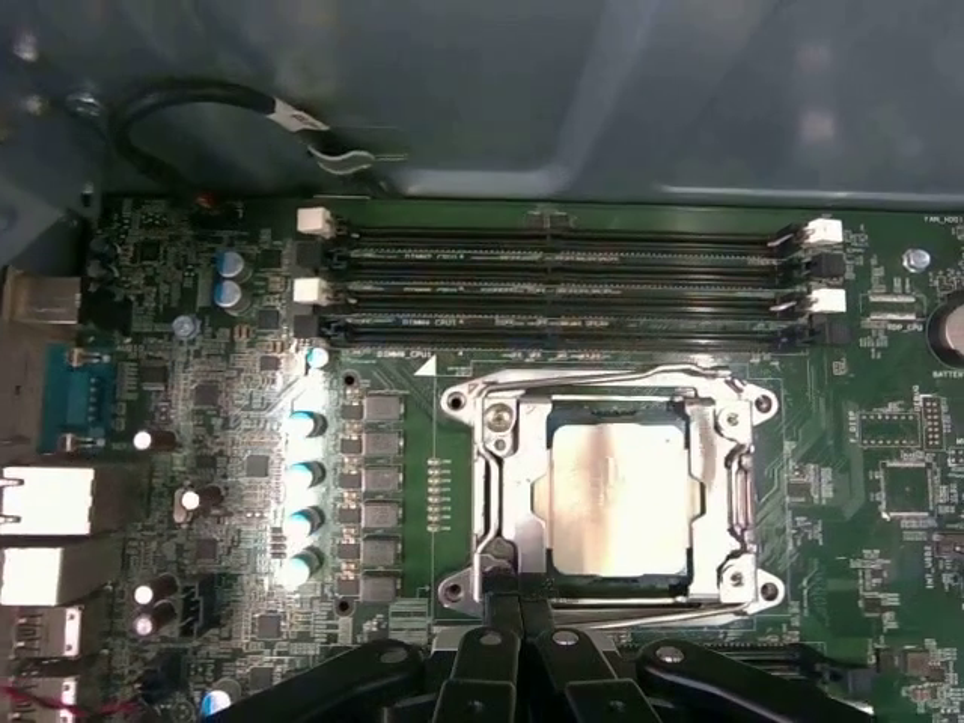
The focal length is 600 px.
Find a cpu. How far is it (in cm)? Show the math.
Position in the image: (621, 497)
Edge pixels: (533, 498), (692, 498)
Apparent span = 692 − 533 = 159 px
Physical span ≈ 4.7 cm
Distance = focal length × physical span ÷ apparent span = 600 × 4.7 ÷ 159 = 17.7 cm
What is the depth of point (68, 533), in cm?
14.7
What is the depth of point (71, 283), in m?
0.157
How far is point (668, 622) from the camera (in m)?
0.176
